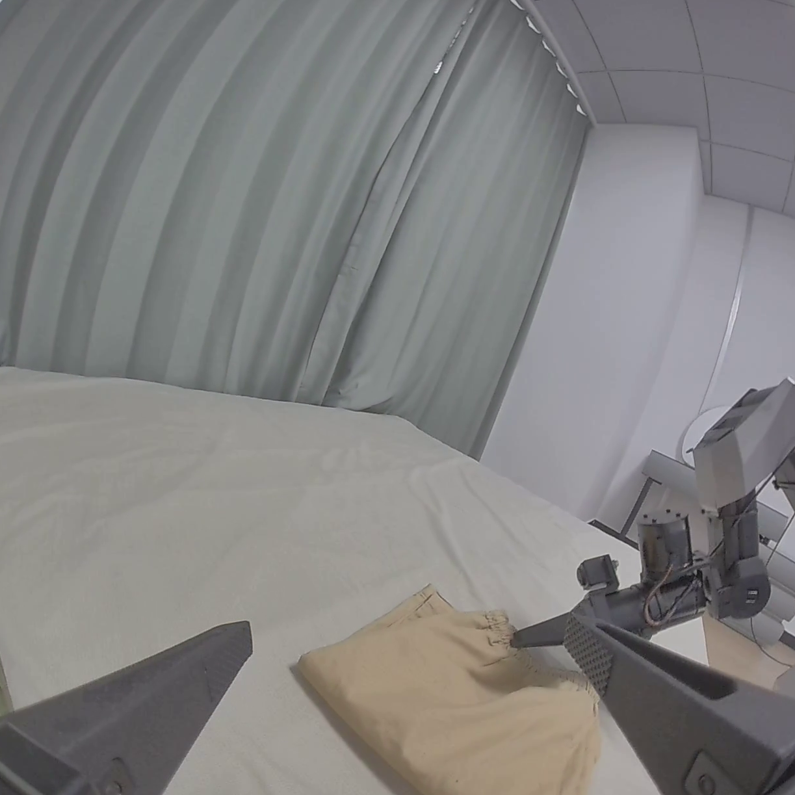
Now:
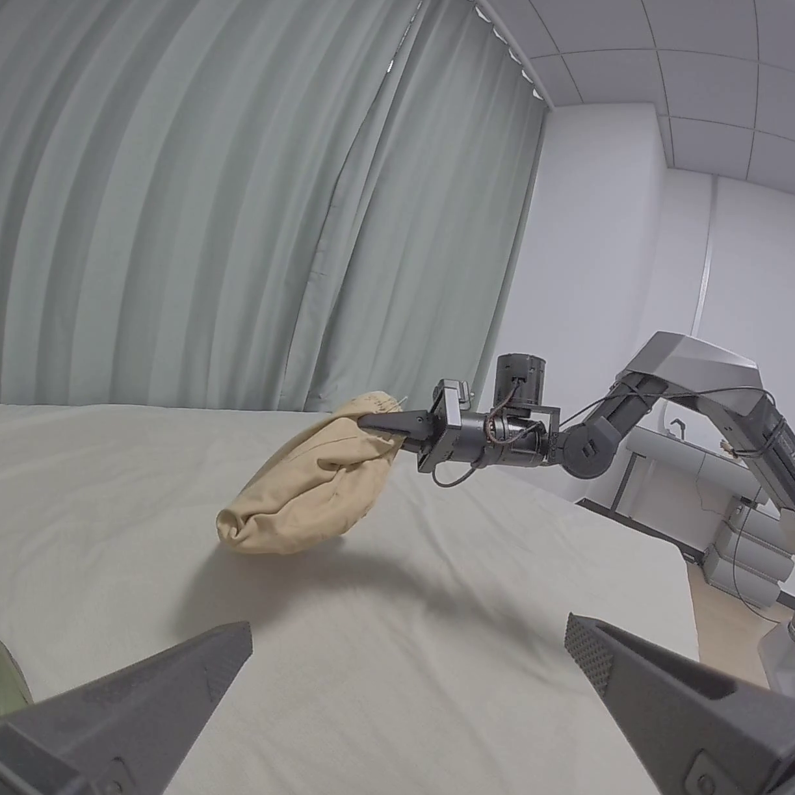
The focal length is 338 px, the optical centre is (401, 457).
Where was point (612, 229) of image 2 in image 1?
[646, 250]
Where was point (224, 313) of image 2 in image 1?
[251, 298]
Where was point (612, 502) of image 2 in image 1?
[623, 527]
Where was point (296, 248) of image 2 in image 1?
[330, 240]
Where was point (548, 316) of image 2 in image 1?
[576, 333]
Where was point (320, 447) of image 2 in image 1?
moved
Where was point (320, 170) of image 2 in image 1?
[360, 164]
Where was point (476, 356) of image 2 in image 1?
[501, 364]
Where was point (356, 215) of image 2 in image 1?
[393, 212]
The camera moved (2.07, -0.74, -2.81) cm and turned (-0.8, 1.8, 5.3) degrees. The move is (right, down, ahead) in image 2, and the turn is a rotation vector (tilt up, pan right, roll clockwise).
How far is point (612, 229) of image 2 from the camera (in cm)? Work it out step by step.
In image 1: (646, 250)
Lens distortion: too large to triangulate
Depth by eye: about 168.1 cm
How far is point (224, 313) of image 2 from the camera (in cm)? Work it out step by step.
In image 1: (251, 298)
Lens distortion: too large to triangulate
Depth by eye: about 101.5 cm
